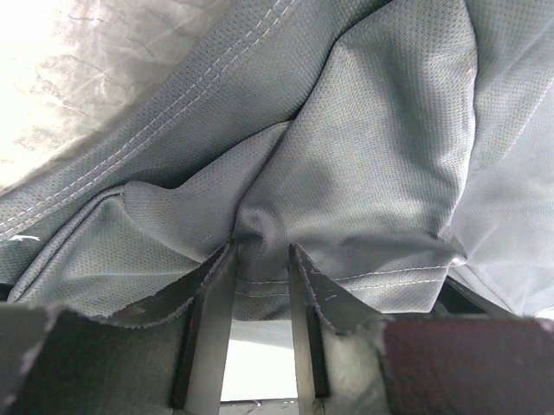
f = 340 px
**How far does the arm still need to advance before the fingertips are even with the fabric at (401, 163), in metres?**
0.034 m

**Sideways adjustment for the fabric at (401, 163), in metres?**
right: 0.063 m

